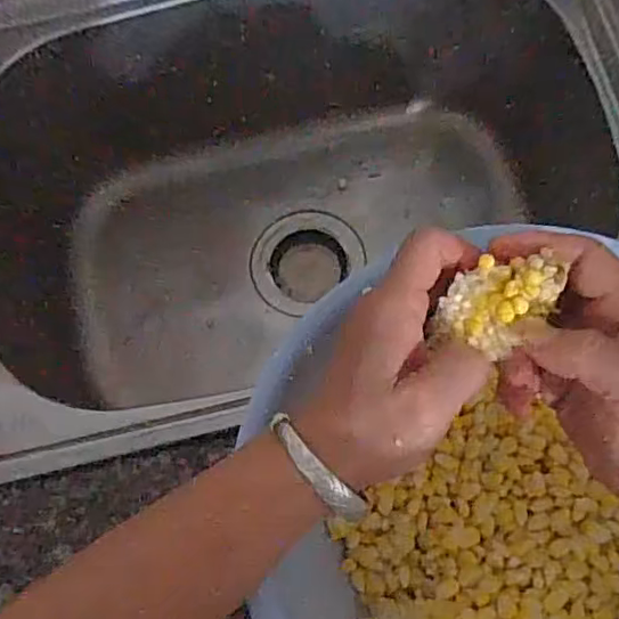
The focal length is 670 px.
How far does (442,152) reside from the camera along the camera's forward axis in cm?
66.7

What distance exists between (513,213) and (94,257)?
395mm

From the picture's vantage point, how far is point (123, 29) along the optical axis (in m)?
0.604

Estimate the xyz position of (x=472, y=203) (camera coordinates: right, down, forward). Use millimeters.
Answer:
(161, -101, 668)

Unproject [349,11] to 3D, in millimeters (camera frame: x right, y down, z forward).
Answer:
(38, -261, 639)

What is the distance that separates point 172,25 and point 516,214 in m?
0.351

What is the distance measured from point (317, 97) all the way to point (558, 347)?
1.558 ft

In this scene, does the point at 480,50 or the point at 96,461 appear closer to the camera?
the point at 96,461

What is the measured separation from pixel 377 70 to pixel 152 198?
0.795 ft

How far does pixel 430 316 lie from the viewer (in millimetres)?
292

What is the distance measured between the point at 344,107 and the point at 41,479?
44.4cm

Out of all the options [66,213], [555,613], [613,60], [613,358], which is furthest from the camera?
[66,213]

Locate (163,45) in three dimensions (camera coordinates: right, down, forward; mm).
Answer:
(-125, -225, 626)

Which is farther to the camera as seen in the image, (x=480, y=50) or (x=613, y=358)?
(x=480, y=50)

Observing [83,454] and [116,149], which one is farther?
[116,149]

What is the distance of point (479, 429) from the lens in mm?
371

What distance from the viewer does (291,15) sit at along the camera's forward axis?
25.30 inches

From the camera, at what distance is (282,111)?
676 millimetres

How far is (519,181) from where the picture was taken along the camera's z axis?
25.31 inches

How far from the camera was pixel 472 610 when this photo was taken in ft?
1.070

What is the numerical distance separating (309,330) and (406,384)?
0.099 metres

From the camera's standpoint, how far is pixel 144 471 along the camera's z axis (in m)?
0.420

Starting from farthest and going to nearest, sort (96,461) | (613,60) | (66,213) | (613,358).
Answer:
(66,213)
(613,60)
(96,461)
(613,358)
